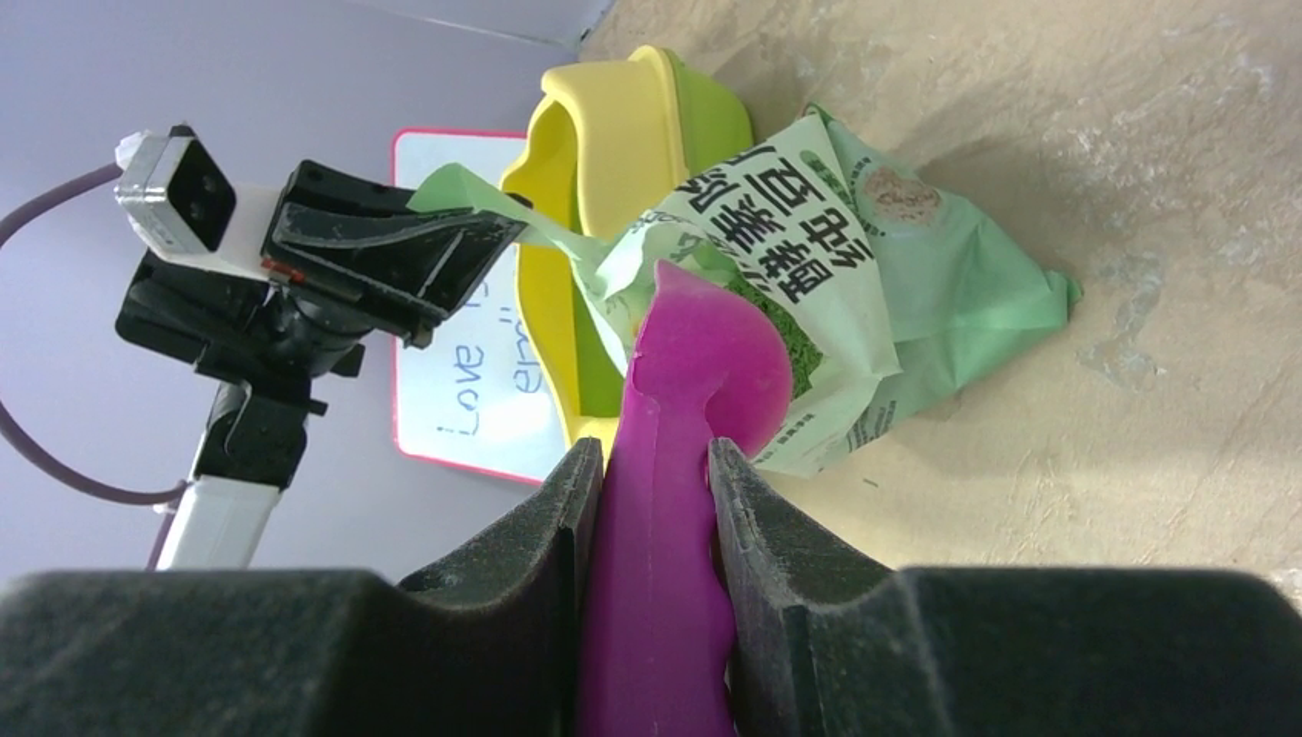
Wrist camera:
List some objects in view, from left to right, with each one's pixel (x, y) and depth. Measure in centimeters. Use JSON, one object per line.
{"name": "white sign board", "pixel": [479, 398], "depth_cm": 84.1}
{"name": "yellow plastic container", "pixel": [607, 142], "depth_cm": 46.8}

